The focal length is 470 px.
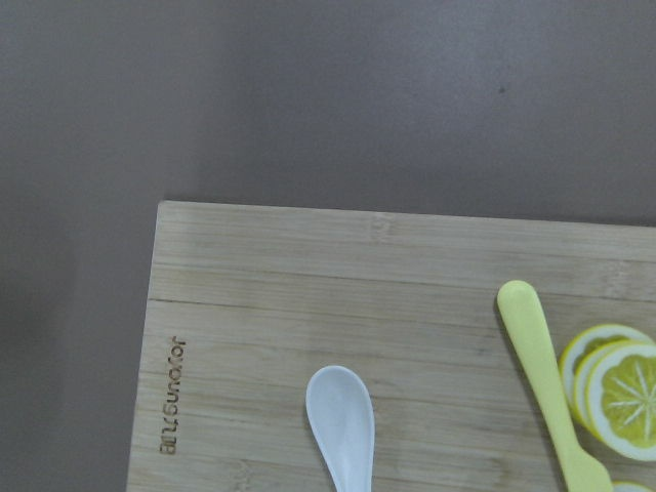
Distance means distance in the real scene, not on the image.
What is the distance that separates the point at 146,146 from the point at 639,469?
0.353 metres

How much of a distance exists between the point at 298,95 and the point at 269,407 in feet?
0.657

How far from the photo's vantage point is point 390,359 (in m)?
0.280

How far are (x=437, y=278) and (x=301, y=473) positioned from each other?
0.459 feet

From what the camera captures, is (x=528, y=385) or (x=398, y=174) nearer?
(x=528, y=385)

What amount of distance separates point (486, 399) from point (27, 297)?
30.5cm

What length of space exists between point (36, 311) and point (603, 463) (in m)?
0.360

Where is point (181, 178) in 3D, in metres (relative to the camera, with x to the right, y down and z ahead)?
(-0.099, -0.044, 0.319)

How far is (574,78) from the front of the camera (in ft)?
0.968

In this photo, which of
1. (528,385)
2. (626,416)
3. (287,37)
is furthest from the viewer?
(287,37)

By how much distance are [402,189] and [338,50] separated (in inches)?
4.06

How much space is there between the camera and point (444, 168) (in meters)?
0.299

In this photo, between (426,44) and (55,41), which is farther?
(55,41)

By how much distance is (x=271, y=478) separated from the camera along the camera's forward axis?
0.921 ft

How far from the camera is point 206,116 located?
322 millimetres

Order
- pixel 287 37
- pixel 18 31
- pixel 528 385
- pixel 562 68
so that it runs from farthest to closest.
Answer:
pixel 18 31, pixel 287 37, pixel 562 68, pixel 528 385

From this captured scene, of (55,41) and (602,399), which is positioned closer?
(602,399)

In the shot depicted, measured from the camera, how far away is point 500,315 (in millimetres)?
275

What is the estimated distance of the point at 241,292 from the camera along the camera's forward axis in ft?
0.966

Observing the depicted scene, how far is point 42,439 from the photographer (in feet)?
1.021

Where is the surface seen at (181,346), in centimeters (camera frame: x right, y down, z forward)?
(-9.2, 6.4, 29.5)

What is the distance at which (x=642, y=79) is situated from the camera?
0.950ft

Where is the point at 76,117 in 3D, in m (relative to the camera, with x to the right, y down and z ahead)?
(-0.178, -0.089, 0.332)
